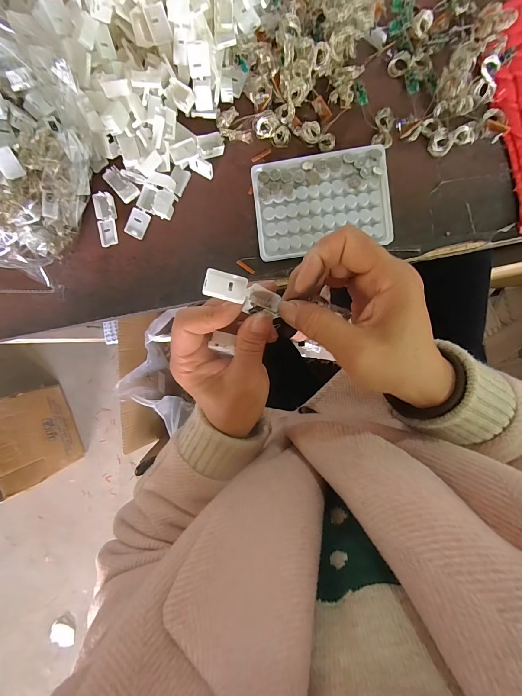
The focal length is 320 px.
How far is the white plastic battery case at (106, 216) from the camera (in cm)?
35.1
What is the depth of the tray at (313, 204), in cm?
32.6
